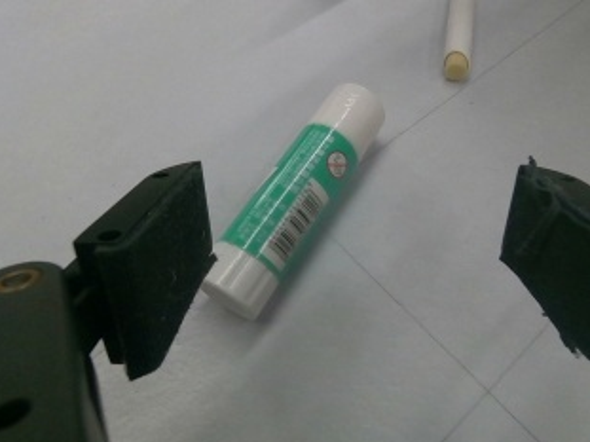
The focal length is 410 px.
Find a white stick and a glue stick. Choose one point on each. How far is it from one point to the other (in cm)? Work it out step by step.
White stick: pixel (461, 50), depth ≈ 19.1 cm
Glue stick: pixel (258, 245), depth ≈ 13.0 cm
Difference in the image plane ≈ 12.2 cm
Depth difference = 19.1 − 13.0 = 6.1 cm
Straight-line distance = √(difference in the image plane² + depth difference²) = √(12.2² + 6.1²) = 13.6 cm
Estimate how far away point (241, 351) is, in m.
0.137
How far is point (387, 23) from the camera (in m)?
0.222
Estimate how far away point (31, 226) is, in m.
0.167
